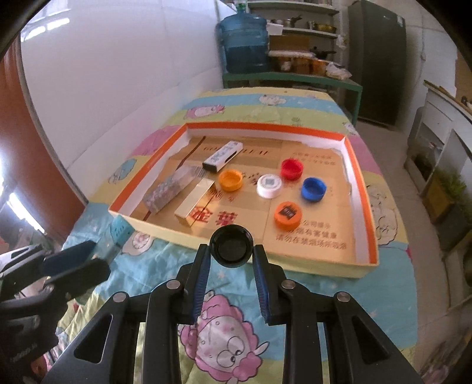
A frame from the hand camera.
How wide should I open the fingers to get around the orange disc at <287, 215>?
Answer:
29 mm
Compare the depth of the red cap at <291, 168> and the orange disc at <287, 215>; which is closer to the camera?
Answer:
the orange disc
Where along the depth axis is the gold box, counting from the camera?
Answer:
207 mm
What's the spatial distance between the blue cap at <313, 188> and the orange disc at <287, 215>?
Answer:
60 mm
